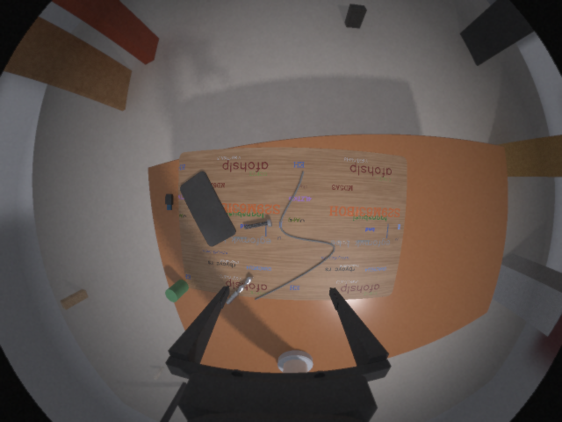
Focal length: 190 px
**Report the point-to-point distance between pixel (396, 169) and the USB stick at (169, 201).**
~472 millimetres

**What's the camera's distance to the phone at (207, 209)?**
~359 millimetres

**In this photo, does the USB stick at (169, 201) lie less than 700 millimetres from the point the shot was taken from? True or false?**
true

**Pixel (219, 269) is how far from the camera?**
~380 millimetres

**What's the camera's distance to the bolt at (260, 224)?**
~353 millimetres

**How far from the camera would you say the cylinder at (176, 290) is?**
~348 millimetres

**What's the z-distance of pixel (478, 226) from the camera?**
~325 millimetres

